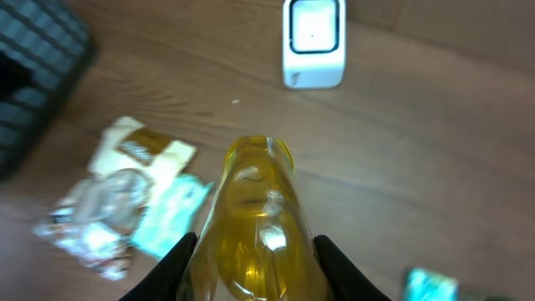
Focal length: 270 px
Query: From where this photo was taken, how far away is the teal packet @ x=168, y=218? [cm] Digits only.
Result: 38.9
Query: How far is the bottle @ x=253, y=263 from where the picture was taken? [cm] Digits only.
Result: 7.8
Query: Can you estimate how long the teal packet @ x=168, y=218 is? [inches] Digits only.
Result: 4.9
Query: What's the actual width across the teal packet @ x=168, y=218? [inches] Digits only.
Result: 2.4
